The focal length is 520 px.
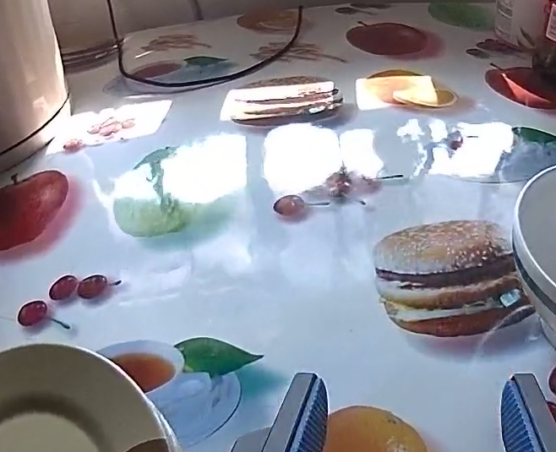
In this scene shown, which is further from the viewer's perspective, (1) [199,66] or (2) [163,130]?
(1) [199,66]

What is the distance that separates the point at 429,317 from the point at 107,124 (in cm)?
30.9

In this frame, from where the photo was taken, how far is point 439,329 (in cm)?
24.9

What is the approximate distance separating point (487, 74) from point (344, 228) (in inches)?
9.63

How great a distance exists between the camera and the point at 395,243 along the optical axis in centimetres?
29.4

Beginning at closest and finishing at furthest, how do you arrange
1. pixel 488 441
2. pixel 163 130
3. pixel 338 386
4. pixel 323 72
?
pixel 488 441 → pixel 338 386 → pixel 163 130 → pixel 323 72

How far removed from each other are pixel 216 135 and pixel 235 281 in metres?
0.145

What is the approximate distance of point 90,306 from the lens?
0.931 ft

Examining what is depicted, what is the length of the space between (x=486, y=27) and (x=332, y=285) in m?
0.406

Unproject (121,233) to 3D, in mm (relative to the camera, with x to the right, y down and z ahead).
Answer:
(-101, 4, 323)

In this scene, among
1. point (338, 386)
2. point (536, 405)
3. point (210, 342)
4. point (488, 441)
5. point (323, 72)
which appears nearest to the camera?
point (536, 405)

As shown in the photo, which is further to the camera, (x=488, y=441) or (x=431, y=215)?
(x=431, y=215)

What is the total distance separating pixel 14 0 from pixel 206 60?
205mm

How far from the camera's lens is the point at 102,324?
274 millimetres

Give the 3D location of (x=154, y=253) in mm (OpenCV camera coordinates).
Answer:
(-75, 15, 308)

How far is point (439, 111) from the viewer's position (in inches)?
15.51

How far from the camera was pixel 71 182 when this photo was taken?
368 mm

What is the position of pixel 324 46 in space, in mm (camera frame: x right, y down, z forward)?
(40, -179, 495)

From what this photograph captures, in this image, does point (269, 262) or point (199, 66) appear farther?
point (199, 66)

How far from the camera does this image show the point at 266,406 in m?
0.230

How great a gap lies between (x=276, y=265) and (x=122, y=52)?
36.4cm

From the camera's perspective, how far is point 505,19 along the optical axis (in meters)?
0.473

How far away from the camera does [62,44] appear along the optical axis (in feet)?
1.880
